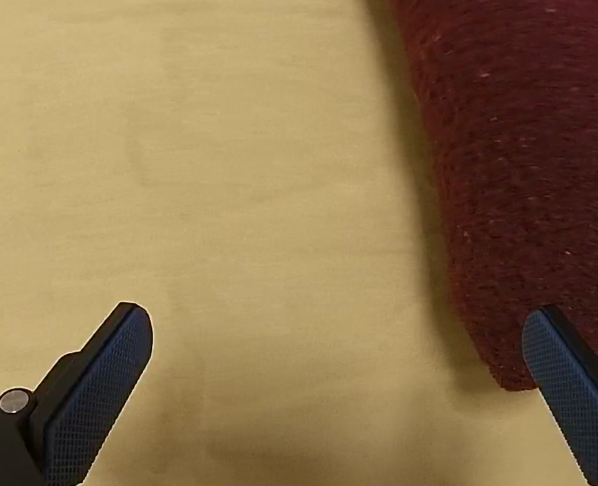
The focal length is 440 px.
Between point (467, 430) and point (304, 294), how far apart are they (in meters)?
0.089

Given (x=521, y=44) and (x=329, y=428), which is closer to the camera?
(x=521, y=44)

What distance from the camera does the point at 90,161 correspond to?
0.160 m

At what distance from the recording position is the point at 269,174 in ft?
0.542

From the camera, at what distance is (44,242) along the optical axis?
0.510ft

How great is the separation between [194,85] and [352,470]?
0.164 m

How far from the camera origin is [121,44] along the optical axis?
165mm

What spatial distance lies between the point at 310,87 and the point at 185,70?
5.2 centimetres

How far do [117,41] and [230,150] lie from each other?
0.073 meters

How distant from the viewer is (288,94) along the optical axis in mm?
169

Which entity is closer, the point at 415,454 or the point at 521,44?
the point at 521,44

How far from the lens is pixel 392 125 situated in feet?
0.565

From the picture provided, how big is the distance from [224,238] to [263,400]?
6.1 centimetres

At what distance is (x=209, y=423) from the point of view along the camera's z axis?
0.153 meters

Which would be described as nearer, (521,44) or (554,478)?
(521,44)

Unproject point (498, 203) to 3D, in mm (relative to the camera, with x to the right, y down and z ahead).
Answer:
(65, -12, 134)

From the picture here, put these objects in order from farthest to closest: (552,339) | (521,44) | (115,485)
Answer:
(115,485) > (521,44) > (552,339)

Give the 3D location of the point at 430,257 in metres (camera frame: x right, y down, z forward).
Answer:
(0.051, 0.006, 0.168)

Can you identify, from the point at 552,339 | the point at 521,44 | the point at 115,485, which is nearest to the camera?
the point at 552,339

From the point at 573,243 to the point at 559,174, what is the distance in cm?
2.4

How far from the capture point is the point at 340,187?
0.167 m

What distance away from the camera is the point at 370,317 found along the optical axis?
0.535ft

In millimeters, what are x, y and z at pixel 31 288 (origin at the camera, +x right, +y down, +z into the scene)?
(-106, 22, 153)
